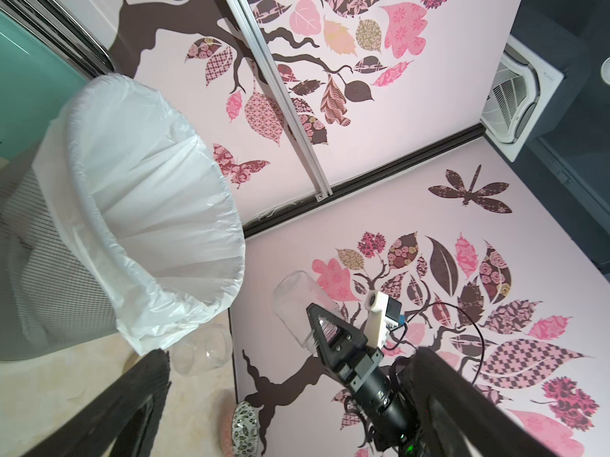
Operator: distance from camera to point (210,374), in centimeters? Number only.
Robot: 64.0
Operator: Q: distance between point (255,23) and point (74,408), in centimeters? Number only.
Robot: 62.5
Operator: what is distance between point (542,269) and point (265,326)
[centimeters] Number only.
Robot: 77.8
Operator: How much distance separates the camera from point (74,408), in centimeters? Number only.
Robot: 35.0
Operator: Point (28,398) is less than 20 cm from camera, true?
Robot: no
